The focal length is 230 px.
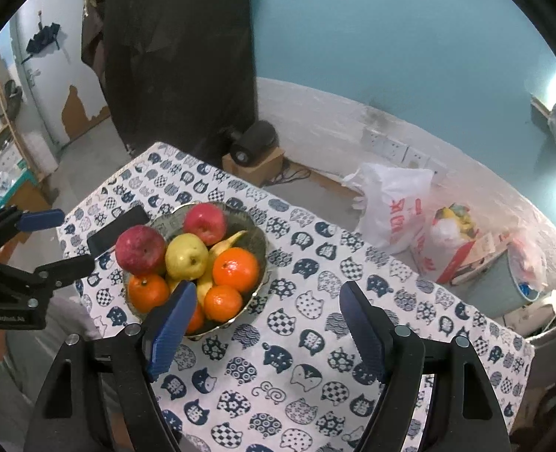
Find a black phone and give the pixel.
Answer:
(119, 231)

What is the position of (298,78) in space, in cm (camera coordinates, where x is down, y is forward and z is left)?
(-55.5, 73.3, -8.2)

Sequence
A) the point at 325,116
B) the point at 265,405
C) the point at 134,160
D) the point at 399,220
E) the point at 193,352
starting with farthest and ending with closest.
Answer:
the point at 325,116 > the point at 399,220 > the point at 134,160 > the point at 193,352 > the point at 265,405

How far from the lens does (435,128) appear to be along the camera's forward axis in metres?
0.551

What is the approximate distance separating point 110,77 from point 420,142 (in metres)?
1.074

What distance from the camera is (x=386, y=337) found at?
0.070 meters

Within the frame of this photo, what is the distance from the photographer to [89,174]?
1.226 metres

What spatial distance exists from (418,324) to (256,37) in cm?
102.7

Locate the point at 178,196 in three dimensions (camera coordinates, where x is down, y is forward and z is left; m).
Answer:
(-0.066, 0.471, 0.220)

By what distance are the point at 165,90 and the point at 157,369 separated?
0.761 m

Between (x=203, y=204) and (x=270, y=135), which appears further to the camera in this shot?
(x=270, y=135)

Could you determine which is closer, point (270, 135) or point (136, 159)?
point (136, 159)

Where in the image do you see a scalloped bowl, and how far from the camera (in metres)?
(258, 238), 0.347 metres

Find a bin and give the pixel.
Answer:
(500,282)

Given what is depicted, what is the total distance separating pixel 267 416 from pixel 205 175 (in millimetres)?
471

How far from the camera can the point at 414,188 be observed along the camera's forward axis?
64.2cm

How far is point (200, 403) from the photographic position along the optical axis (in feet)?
0.703

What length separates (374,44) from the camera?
0.485 m

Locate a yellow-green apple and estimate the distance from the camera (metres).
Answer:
(186, 256), 0.276 metres

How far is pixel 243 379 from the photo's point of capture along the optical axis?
24.0 centimetres

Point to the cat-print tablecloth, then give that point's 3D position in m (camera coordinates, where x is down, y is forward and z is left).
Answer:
(297, 356), at (0.173, 0.267, -0.027)

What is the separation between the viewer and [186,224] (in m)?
0.344
